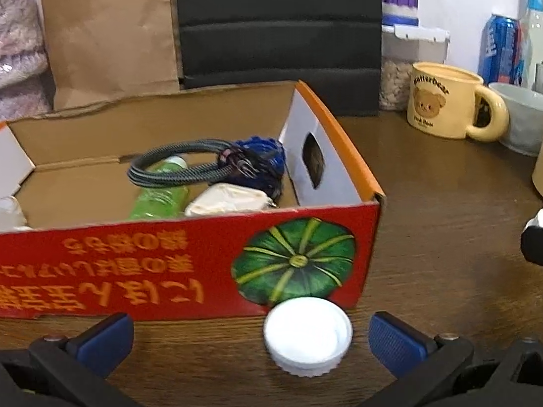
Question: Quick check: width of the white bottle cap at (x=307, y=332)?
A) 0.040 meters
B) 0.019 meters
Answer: A

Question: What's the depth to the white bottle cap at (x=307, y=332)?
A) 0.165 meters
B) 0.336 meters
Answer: A

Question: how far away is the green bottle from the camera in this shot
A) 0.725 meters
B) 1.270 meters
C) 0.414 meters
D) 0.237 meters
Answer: D

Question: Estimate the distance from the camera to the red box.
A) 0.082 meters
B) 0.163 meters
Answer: B

